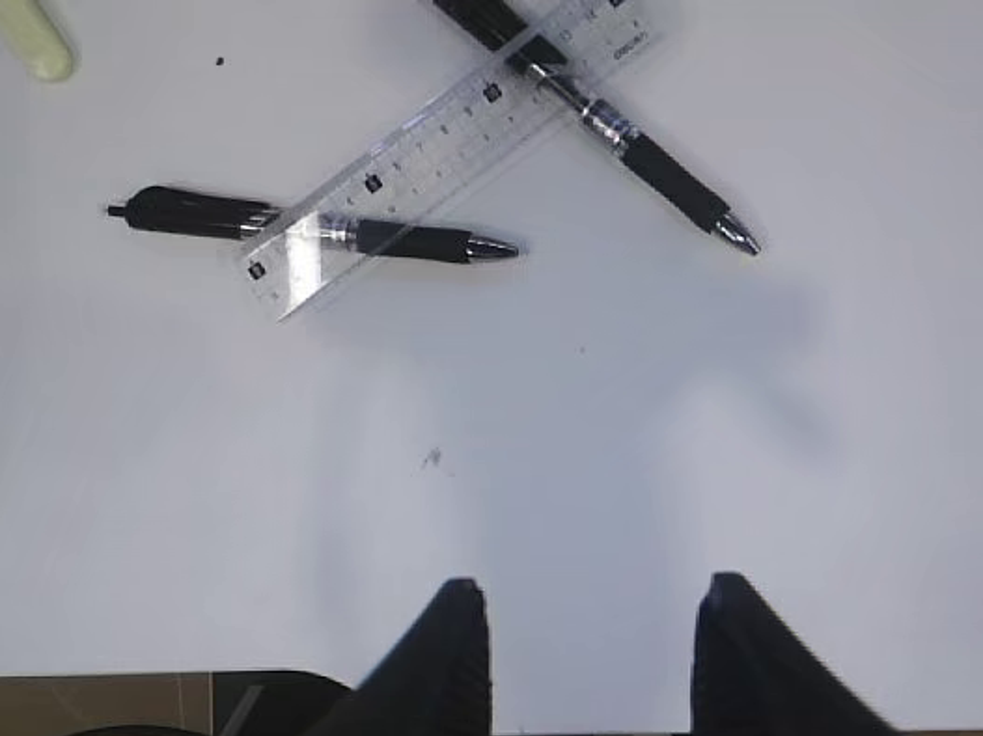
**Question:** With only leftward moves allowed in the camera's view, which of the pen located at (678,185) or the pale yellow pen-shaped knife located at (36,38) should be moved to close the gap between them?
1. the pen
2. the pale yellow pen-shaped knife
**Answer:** 1

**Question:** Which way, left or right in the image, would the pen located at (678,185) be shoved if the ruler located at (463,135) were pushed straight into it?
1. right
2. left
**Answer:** 1

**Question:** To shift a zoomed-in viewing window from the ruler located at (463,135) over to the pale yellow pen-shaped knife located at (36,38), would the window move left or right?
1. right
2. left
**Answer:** 2

